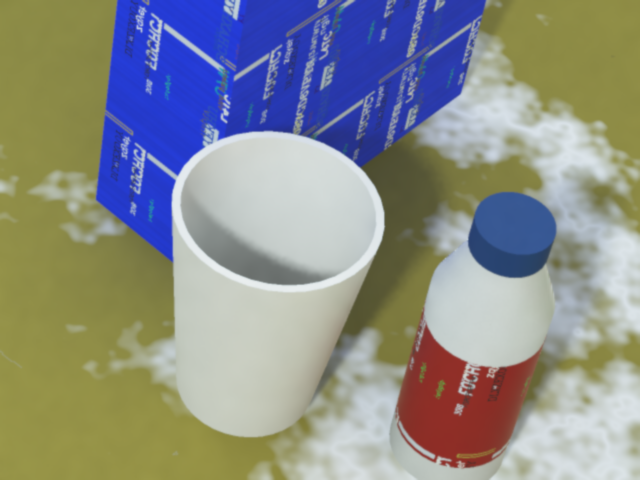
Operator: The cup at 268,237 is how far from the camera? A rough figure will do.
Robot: 917 mm
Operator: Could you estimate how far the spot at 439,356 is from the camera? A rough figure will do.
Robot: 865 mm
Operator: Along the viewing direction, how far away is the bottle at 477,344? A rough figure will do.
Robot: 849 mm
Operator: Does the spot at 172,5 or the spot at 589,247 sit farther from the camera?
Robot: the spot at 589,247
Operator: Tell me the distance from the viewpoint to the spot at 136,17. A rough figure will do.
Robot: 899 mm
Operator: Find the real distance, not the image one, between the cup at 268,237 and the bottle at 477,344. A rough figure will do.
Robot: 111 mm
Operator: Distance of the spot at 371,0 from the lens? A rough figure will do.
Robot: 928 mm
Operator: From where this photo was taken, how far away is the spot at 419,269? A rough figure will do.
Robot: 990 mm
